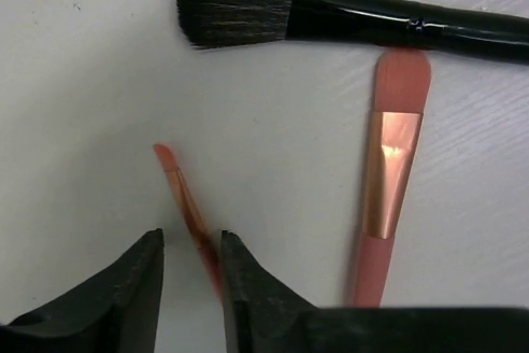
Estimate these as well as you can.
- Taking x as the pixel column, increasing rightward, which object would argmax over x return: the makeup brush at [233, 2] or the rose-gold tube at [394, 132]?
- the rose-gold tube
- If the photo were flipped upside down, which of the makeup brush at [233, 2] or the rose-gold tube at [394, 132] would end up nearer the top edge?
- the rose-gold tube
